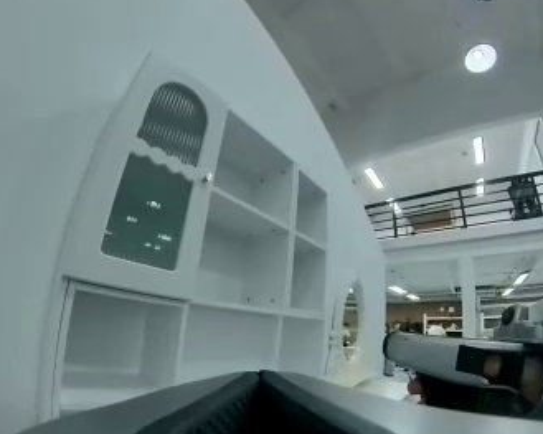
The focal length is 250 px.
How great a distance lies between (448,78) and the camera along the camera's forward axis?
13.497ft

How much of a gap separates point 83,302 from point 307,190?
108.4cm

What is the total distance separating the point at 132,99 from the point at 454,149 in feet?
21.043

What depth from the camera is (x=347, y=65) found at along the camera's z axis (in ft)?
14.429

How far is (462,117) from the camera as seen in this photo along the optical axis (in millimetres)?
4496

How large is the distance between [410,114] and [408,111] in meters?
0.077

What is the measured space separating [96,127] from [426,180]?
6.806 meters

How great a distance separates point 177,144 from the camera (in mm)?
651

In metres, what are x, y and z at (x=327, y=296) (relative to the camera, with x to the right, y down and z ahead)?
(0.271, 0.373, 1.133)

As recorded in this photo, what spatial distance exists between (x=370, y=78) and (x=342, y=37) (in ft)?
3.448

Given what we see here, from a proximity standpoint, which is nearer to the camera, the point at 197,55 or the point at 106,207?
the point at 106,207

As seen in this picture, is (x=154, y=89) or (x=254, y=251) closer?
(x=154, y=89)

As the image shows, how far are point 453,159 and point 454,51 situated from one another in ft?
8.045

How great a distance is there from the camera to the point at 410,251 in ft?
14.322

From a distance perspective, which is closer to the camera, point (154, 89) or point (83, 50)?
point (154, 89)

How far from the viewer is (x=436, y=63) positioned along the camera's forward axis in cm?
396.8

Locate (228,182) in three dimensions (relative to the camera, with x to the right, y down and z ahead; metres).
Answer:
(-0.193, -0.159, 1.122)

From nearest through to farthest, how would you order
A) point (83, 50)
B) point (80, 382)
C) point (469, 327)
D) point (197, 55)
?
point (80, 382)
point (83, 50)
point (197, 55)
point (469, 327)

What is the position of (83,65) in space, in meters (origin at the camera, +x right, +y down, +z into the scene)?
(-0.664, -0.575, 0.710)

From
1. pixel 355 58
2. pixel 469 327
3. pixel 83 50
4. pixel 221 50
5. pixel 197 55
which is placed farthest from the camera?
pixel 355 58

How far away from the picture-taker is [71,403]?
0.347 metres

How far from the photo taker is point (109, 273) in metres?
0.450

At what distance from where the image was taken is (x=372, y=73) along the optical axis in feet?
14.691
